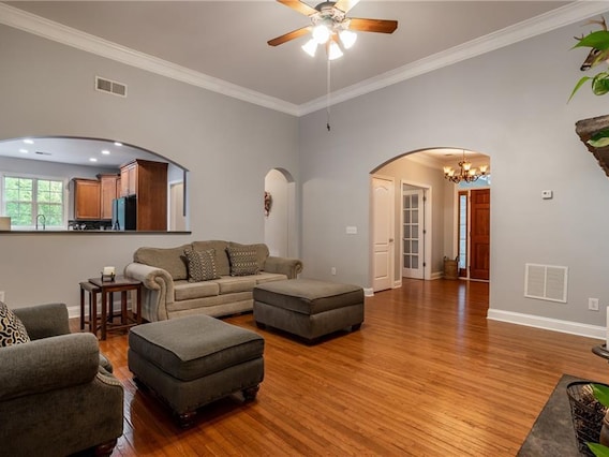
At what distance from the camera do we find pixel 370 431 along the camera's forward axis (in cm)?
202

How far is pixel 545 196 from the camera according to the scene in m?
4.06

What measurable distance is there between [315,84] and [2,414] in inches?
221

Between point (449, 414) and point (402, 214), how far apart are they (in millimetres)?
5913

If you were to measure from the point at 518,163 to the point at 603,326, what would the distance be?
202 centimetres

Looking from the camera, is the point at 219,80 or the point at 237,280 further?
the point at 219,80

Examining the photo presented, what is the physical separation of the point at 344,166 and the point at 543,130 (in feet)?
9.70

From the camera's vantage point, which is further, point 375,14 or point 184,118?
point 184,118

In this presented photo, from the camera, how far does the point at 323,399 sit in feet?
7.82

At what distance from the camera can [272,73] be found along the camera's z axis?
5.25 metres

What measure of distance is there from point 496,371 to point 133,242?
182 inches

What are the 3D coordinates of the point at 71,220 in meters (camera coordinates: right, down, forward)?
(-6.34, -0.22, 8.74)

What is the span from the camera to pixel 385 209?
265 inches

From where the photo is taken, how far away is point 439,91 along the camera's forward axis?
4.91 meters

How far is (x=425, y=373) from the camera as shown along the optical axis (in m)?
2.83

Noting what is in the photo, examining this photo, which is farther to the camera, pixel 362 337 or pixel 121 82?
pixel 121 82

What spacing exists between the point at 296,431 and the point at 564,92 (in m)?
4.52

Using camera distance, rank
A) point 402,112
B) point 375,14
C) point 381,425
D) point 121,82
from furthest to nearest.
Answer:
point 402,112, point 121,82, point 375,14, point 381,425

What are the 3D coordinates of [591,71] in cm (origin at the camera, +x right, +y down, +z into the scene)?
(315, -173, 378)

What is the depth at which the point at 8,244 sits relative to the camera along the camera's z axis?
3.71 meters

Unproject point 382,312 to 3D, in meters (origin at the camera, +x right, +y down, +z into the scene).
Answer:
(1.12, 1.22, 4.87)

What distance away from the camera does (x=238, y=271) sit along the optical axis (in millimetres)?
4944

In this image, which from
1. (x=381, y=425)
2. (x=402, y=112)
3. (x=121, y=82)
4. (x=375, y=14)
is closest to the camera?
(x=381, y=425)
